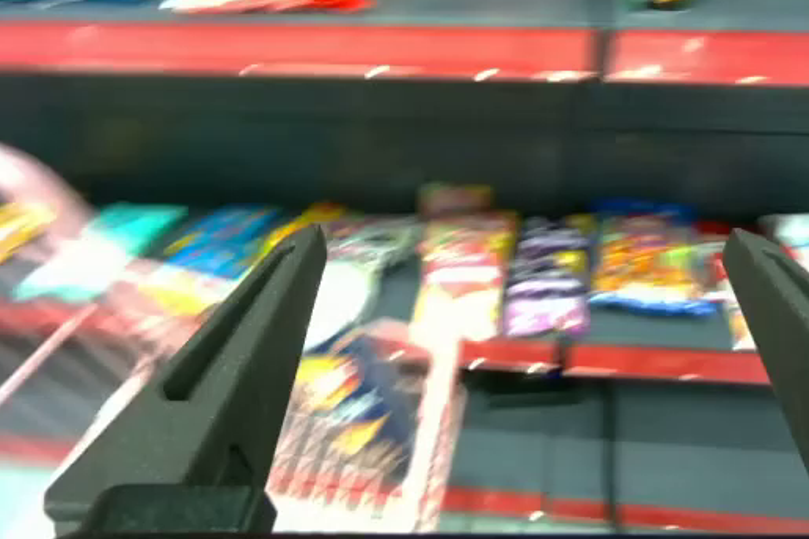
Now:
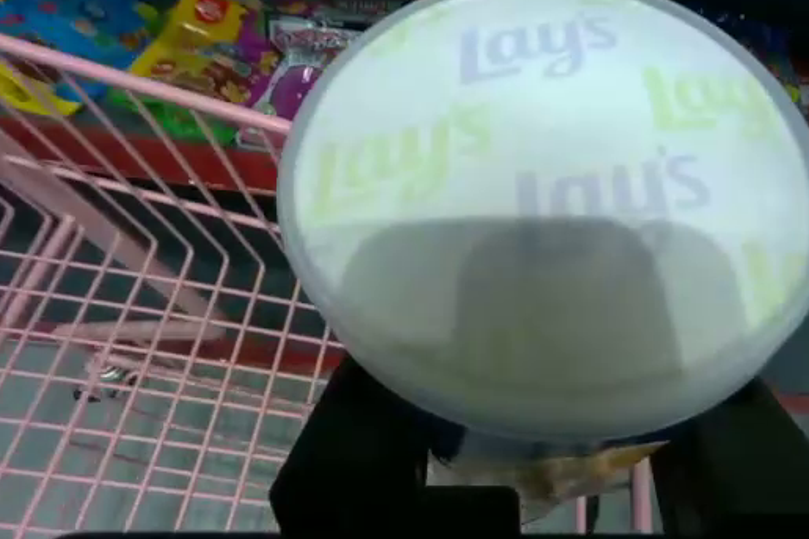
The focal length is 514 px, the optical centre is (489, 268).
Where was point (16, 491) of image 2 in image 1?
out of view
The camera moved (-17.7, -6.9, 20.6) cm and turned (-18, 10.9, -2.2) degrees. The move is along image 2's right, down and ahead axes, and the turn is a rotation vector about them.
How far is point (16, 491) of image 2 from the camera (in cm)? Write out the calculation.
Same point in image 1: out of view, so can't triangulate
Depth ≈ 73.7 cm
